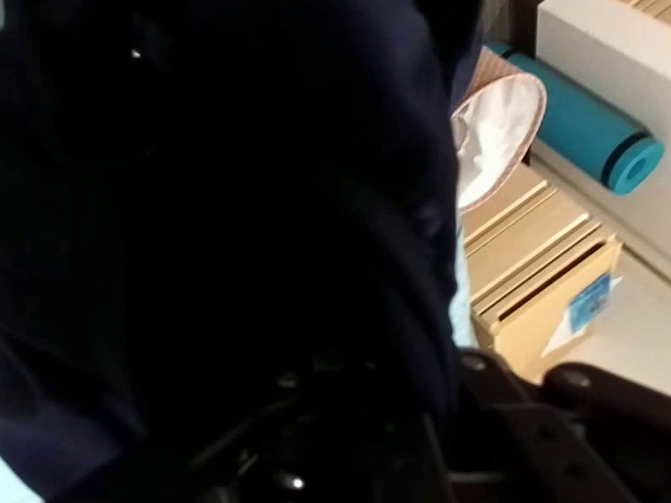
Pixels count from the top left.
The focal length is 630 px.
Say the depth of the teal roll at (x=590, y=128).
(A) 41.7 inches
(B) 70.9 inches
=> B
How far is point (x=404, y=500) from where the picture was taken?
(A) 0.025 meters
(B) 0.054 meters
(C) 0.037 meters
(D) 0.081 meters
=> D
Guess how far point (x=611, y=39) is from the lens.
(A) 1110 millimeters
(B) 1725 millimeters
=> B
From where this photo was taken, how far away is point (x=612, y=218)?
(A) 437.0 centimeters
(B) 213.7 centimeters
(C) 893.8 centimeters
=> B
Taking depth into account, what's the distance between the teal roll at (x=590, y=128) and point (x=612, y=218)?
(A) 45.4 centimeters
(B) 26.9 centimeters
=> A
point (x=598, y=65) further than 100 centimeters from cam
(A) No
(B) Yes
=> B
